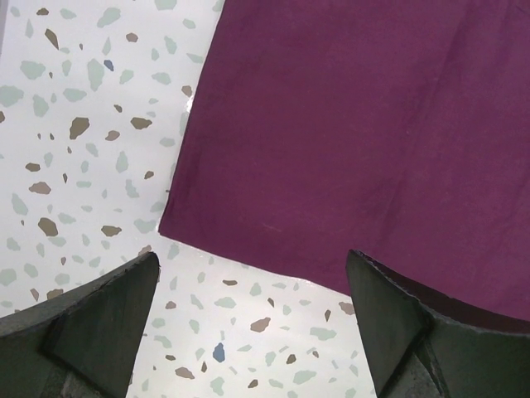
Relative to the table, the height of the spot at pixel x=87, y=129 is 0 millimeters.
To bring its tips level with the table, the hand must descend 157 millimeters.
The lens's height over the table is 299 millimeters.
